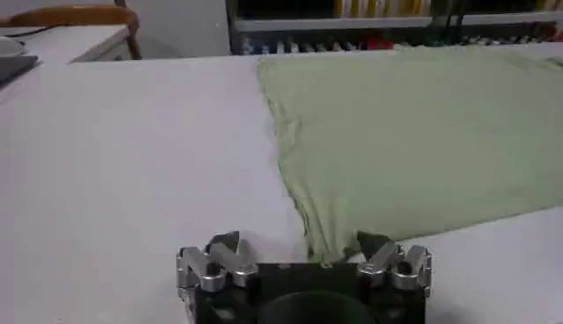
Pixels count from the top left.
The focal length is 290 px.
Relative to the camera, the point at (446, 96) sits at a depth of 45.9 cm.
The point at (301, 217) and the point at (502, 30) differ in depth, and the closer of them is the point at (301, 217).
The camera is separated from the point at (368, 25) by 128.6 cm.
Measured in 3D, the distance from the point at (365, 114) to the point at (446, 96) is 15.8 cm.
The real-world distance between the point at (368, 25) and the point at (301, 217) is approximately 128.3 cm.
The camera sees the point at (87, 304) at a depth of 19.1 cm.
